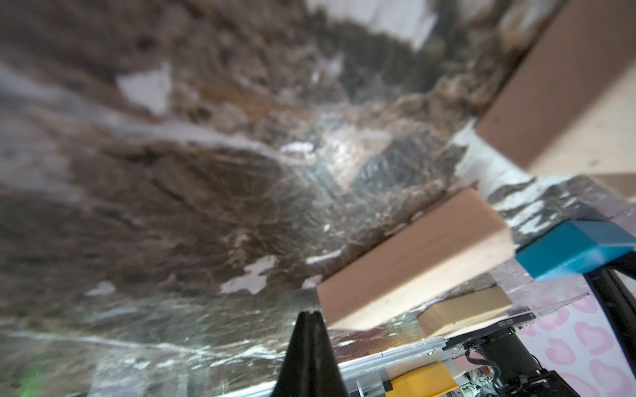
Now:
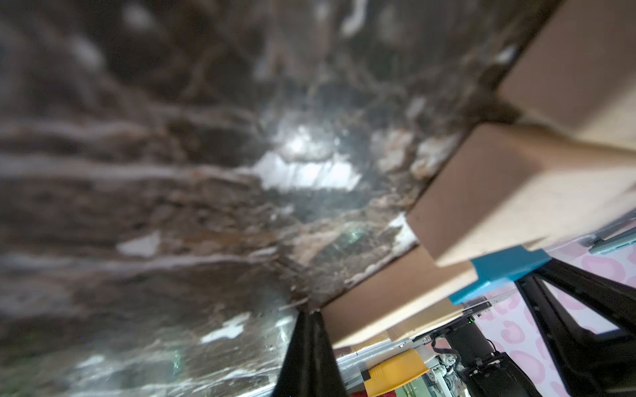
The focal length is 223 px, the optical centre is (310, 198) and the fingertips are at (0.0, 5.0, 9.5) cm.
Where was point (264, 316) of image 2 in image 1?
[290, 267]
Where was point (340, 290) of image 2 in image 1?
[377, 243]
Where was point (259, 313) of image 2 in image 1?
[285, 261]
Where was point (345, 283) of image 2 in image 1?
[386, 234]
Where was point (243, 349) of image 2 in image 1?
[265, 315]
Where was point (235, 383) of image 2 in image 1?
[254, 364]
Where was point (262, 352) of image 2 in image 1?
[284, 326]
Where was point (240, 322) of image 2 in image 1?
[263, 271]
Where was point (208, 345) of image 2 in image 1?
[228, 298]
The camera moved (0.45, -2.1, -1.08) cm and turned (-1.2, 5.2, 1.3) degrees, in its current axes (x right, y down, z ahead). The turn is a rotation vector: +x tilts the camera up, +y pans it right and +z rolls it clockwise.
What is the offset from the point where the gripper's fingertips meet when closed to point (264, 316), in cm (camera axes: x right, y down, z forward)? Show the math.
Match in image 1: (290, 267)
Lens distortion: small, but non-square pixels can throw off triangulation
Depth ~ 8.1 cm
Right of the camera ~ -1.7 cm
Down from the camera ~ 4.0 cm
Offset = (right, down, depth) - fingertips = (-1.7, 4.0, 8.1) - (0.0, 5.0, 9.5) = (-1.7, -1.0, -1.4) cm
Between the fingers? maybe
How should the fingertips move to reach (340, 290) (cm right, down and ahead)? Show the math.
Match in image 1: (377, 243)
Lens distortion: small
Corrected for the turn = (377, 243) rotated by (1.2, -5.2, -1.3) degrees = (356, 236)
Disparity in y = 236 - 290 = -54 px
Pixels from centre = 236 - 198 = 38 px
Depth = (focal length * move down - pixels from centre * move ahead) / disparity = (223 * (-2.1) - 38 * (-1.08)) / (-54) = (-468.3 - (-41.04)) / (-54) = -427.26 / (-54) = 7.9 cm
Right of the camera ~ 1.1 cm
Down from the camera ~ 3.1 cm
Offset = (right, down, depth) - fingertips = (1.1, 3.1, 7.9) - (0.0, 5.0, 9.5) = (1.1, -1.9, -1.6) cm
Between the fingers? no
